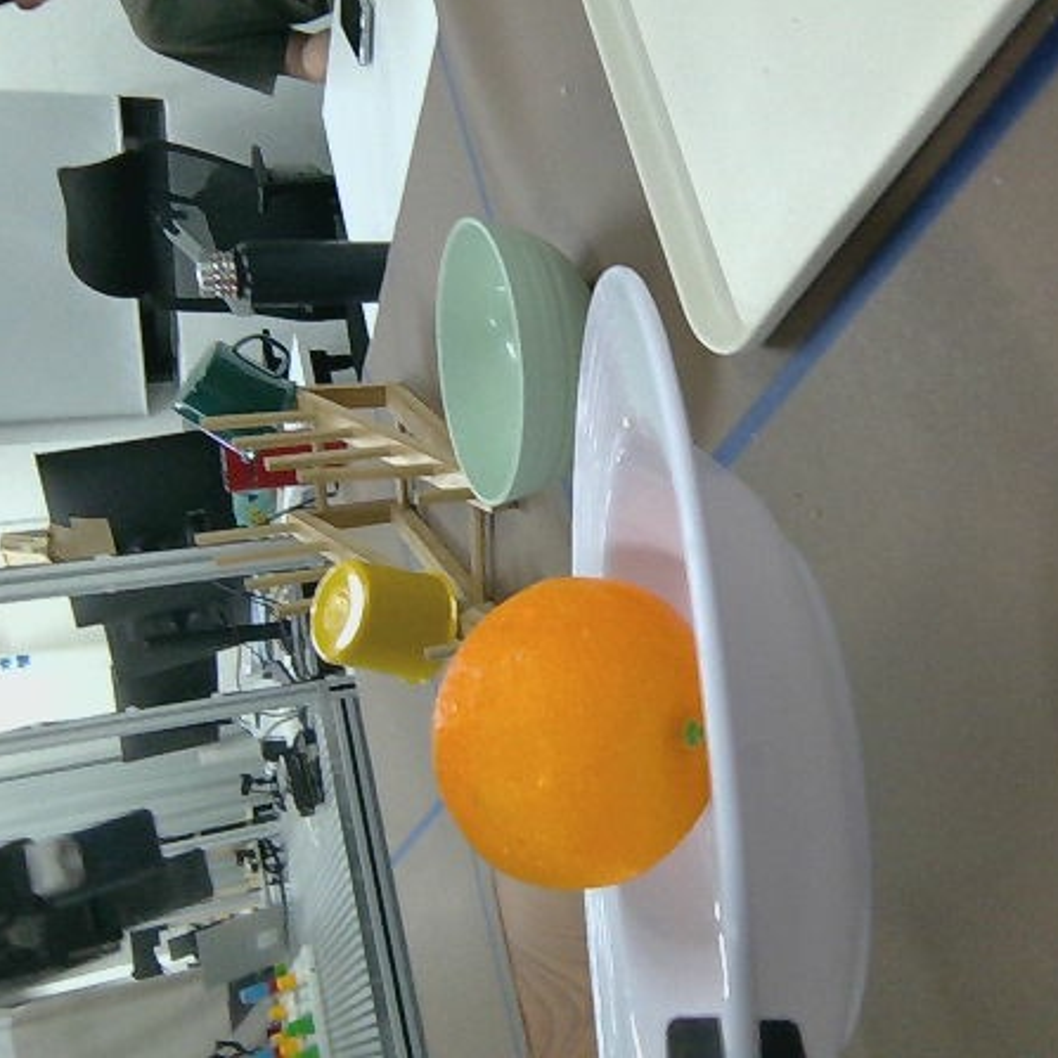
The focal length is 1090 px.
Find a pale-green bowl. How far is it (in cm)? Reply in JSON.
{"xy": [512, 299], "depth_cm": 52.8}
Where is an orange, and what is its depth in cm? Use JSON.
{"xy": [571, 768], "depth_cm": 19.7}
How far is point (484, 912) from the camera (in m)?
0.871
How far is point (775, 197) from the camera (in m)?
0.411
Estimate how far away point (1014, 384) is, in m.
0.311
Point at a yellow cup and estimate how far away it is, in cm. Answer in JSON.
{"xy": [377, 614], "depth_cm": 72.1}
